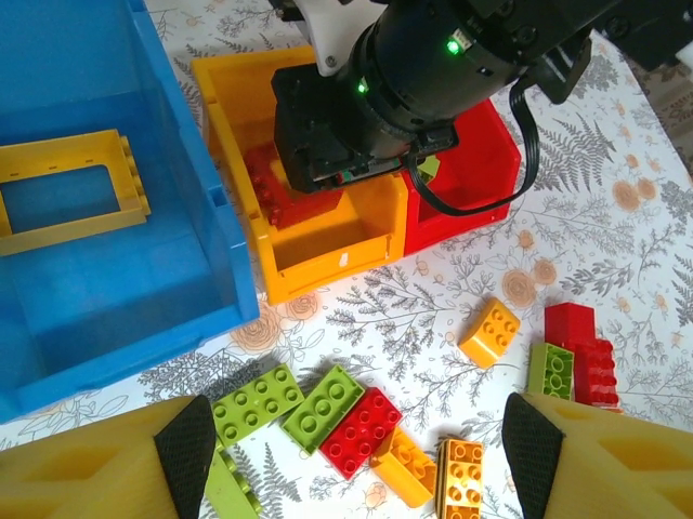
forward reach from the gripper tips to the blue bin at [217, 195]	7 in
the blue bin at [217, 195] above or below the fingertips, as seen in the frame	above
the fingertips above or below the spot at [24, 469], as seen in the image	above
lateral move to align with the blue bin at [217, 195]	left: 3 in
